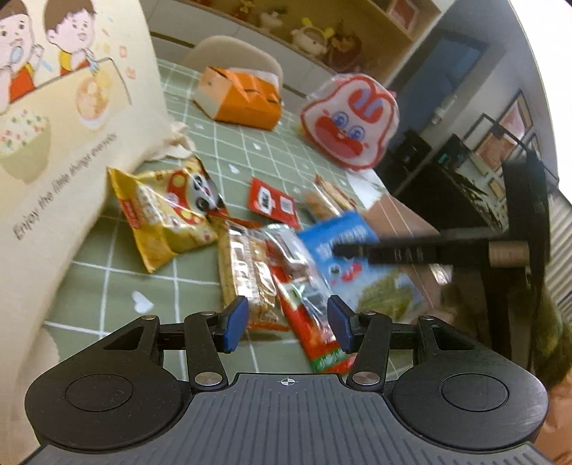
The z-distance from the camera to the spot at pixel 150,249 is 0.167 m.
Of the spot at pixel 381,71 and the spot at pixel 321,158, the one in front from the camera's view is the spot at pixel 321,158.
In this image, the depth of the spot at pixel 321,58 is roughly 1.302 m.
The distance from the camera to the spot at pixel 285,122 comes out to 0.593 m.
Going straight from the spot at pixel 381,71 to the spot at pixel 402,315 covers 1.513 m.
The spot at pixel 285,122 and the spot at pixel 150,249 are 0.516 m apart.
